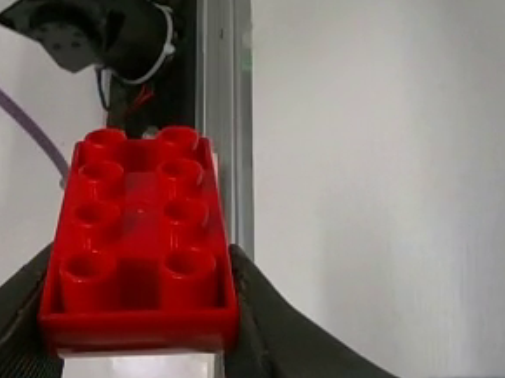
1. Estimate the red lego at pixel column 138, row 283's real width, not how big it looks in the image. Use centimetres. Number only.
3.1
